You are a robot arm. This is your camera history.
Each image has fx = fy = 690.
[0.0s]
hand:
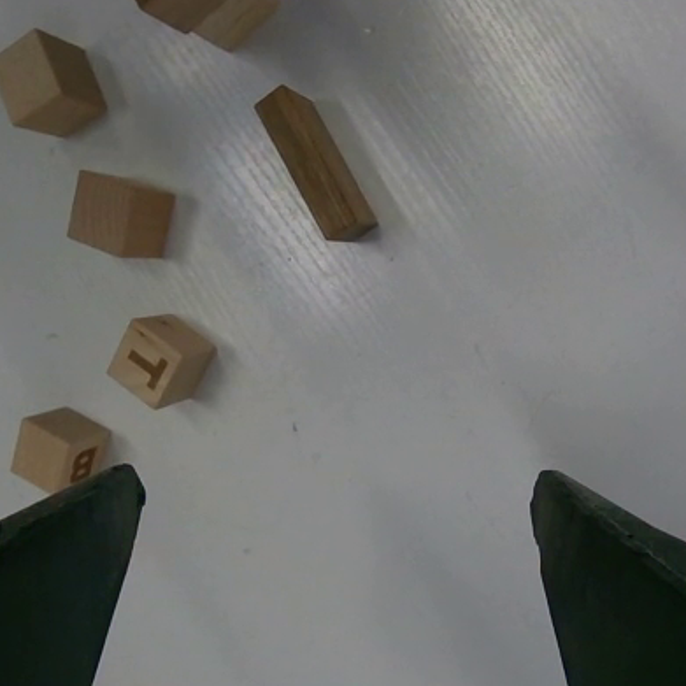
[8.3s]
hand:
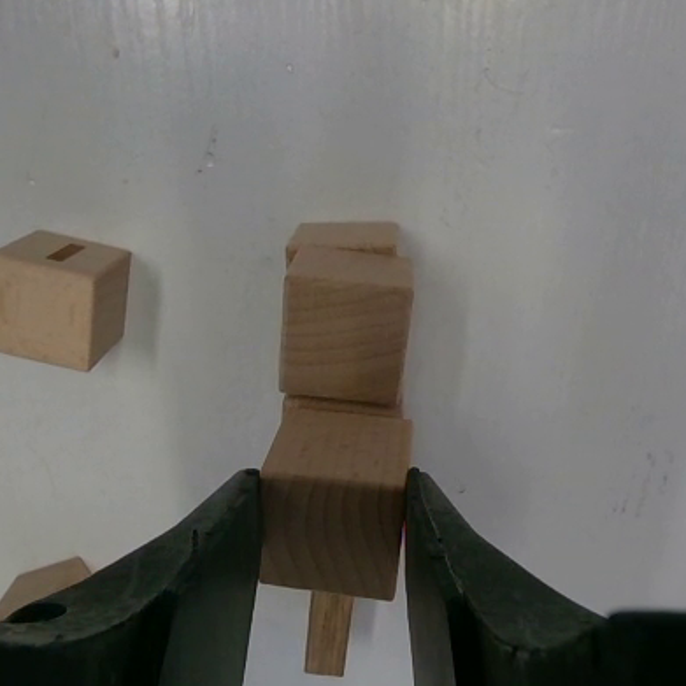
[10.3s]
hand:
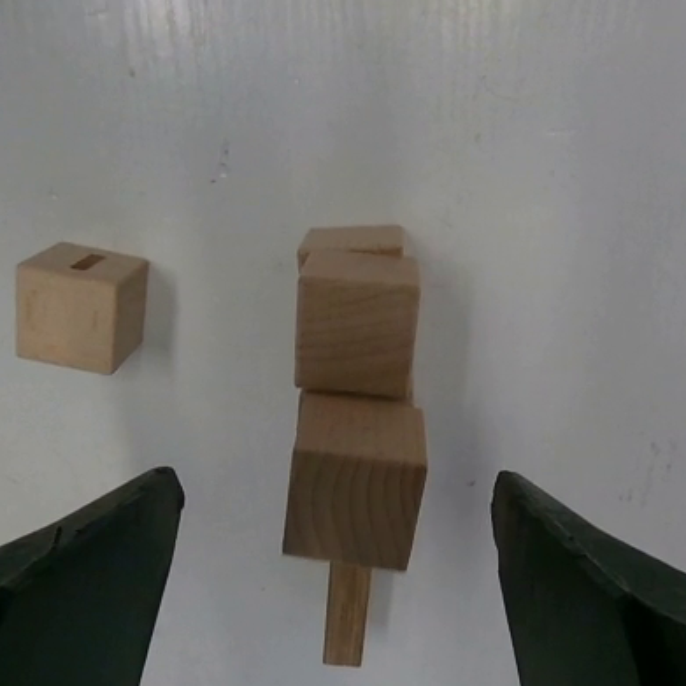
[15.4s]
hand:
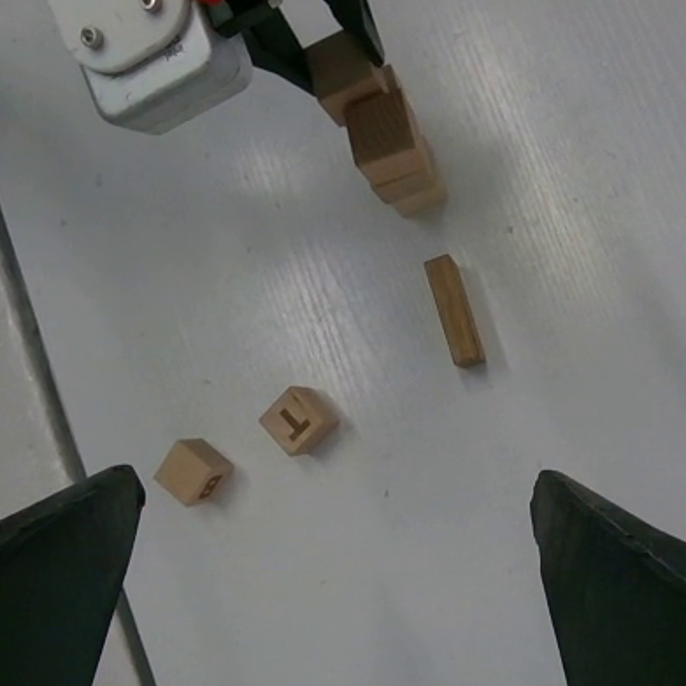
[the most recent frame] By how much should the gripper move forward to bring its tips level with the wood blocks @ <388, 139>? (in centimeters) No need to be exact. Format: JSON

{"result_cm": 22}

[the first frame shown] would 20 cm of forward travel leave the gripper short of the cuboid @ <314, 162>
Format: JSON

{"result": false}

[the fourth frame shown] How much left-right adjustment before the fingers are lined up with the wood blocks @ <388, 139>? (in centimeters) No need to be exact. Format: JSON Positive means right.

{"right_cm": 2}

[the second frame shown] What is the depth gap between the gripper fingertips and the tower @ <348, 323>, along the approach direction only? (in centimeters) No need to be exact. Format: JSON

{"result_cm": 3}

